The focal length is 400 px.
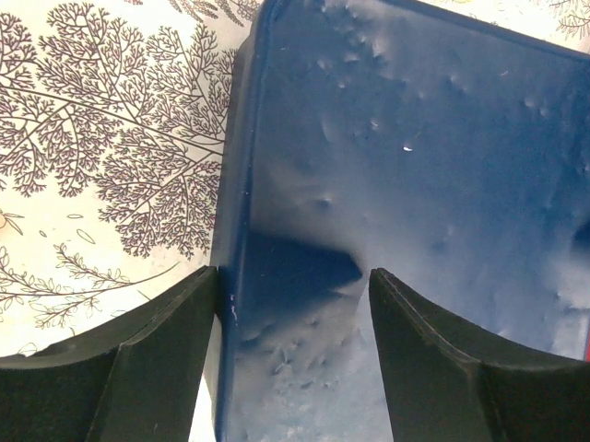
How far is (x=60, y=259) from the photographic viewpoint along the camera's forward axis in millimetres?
170

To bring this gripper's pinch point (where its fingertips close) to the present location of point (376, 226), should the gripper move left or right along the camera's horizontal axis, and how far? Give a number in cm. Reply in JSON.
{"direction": "right", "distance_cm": 3.1}

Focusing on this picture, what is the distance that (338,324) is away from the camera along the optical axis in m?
0.15

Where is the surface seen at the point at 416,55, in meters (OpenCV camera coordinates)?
(0.045, -0.061, 0.146)

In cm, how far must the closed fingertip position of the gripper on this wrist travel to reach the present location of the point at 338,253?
1.9

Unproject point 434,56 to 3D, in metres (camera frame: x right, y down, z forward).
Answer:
(0.052, -0.062, 0.148)

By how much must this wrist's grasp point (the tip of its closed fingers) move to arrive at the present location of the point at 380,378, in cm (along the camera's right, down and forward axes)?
(3.5, 4.3, 1.0)

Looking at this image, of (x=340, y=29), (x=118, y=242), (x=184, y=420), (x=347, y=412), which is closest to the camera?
(x=184, y=420)

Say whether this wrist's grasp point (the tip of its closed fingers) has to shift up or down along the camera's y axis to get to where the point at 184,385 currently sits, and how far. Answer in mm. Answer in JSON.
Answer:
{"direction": "down", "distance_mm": 25}

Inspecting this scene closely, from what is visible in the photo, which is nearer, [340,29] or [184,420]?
[184,420]

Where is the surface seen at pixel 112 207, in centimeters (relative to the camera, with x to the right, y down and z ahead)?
(-8.0, -0.6, 17.5)

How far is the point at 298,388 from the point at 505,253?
0.345 ft

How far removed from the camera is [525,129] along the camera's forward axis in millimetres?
164

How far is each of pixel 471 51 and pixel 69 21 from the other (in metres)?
0.16

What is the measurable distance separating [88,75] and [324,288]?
13.0 centimetres

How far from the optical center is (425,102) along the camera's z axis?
15.0cm

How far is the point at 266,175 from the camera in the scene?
0.13 meters

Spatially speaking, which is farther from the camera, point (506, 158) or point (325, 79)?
point (506, 158)

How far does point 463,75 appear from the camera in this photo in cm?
15.2

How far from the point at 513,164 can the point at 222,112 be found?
5.12 inches

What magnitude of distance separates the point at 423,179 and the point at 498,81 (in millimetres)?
51

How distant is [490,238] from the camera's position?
0.547 ft

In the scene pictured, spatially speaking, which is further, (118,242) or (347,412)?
(118,242)

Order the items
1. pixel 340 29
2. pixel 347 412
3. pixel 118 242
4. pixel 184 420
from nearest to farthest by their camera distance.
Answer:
pixel 184 420
pixel 340 29
pixel 347 412
pixel 118 242

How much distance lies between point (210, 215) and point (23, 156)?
7.9cm

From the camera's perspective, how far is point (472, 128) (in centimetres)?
15.7

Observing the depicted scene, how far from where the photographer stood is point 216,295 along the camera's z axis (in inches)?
5.64
